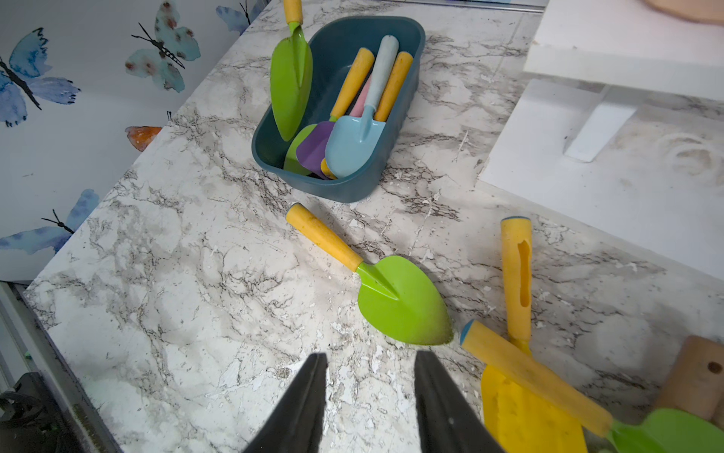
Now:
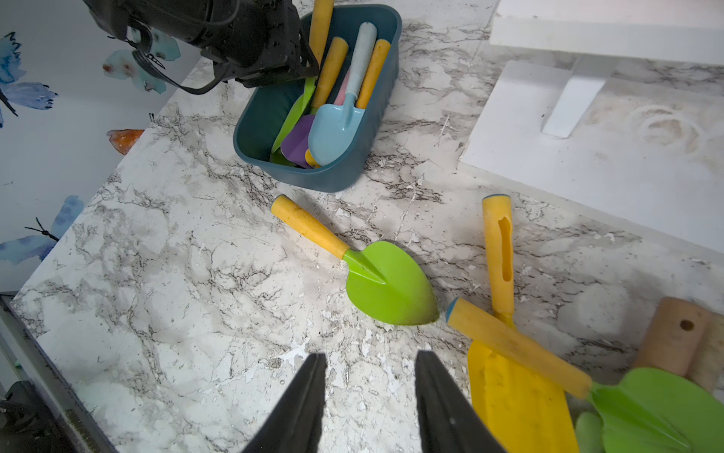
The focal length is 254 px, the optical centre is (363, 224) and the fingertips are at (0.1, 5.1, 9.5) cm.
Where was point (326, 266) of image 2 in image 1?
[338, 277]
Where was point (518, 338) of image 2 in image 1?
[534, 366]
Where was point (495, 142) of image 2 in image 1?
[515, 162]
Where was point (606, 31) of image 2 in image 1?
[651, 66]
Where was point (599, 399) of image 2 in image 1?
[620, 438]
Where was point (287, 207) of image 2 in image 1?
[302, 215]
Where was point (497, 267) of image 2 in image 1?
[515, 291]
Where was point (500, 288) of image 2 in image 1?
[517, 313]
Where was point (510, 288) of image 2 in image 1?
[527, 313]
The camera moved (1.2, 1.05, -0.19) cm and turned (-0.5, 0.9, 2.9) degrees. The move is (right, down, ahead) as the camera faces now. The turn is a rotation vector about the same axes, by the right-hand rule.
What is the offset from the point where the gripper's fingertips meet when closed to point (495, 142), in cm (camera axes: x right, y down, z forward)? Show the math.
Match in image 1: (515, 162)
Lens distortion: small
Without the rotation = (515, 162) rotated by (0.5, -0.9, -2.9) degrees = (507, 153)
Parallax in x = 507 - 495 = 12 px
Pixels from centre = 507 - 363 = 144 px
Depth = (focal length * move right - pixels from centre * move ahead) / parallax = (254 * 1.2 - 144 * (-0.19)) / 12 = (304.8 - (-27.36)) / 12 = 332.16 / 12 = 27.7 cm
Right of the camera: about 14.4 cm
Down from the camera: about -8.4 cm
Offset = (right, down, depth) - fingertips = (14.4, -8.4, 27.7) - (0.1, 5.1, 9.5) = (14.3, -13.5, 18.2) cm
Is that point where the fingertips would close? no
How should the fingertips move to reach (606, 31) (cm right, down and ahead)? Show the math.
Match in image 1: (651, 66)
Lens distortion: small
Without the rotation = (651, 66) rotated by (0.5, -0.9, -2.9) degrees = (635, 52)
Parallax in x = 635 - 606 = 29 px
Pixels from centre = 635 - 363 = 272 px
Depth = (focal length * move right - pixels from centre * move ahead) / parallax = (254 * 1.2 - 272 * (-0.19)) / 29 = (304.8 - (-51.68)) / 29 = 356.48 / 29 = 12.3 cm
Right of the camera: about 11.8 cm
Down from the camera: about -8.8 cm
Offset = (right, down, depth) - fingertips = (11.8, -8.8, 12.3) - (0.1, 5.1, 9.5) = (11.7, -13.9, 2.8) cm
Is that point where the fingertips would close? no
